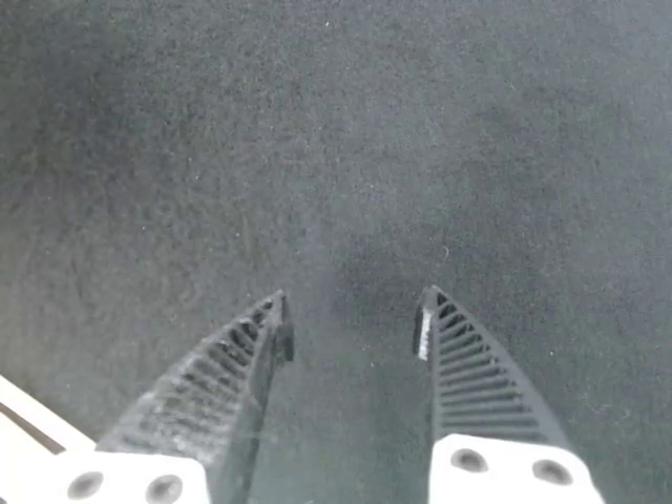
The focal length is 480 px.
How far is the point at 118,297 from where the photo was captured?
0.170 m

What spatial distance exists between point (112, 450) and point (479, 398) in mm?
65

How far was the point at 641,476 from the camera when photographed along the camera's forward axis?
0.180 meters

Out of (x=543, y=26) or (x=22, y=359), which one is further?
(x=543, y=26)

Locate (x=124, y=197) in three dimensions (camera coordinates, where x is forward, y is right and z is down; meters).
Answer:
(0.177, -0.076, -0.017)

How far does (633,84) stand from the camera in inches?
8.27

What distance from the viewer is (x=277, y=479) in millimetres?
167

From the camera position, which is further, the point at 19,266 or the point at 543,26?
the point at 543,26

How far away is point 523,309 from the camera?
0.614ft

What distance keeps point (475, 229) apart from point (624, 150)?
7.6 cm

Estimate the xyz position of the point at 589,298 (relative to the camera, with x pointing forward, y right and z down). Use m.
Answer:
(0.191, 0.103, 0.022)

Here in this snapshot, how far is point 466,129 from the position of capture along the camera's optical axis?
0.198 metres

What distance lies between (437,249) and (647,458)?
0.369 feet

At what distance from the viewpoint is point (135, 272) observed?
17.3 cm

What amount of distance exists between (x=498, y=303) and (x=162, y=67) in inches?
6.32

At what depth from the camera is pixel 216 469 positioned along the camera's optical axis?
0.076 m

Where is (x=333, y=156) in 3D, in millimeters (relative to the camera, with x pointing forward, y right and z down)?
(189, 1, -35)

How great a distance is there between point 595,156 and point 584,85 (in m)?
0.032

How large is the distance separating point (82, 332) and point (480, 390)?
0.137m

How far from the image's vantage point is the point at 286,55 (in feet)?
0.639
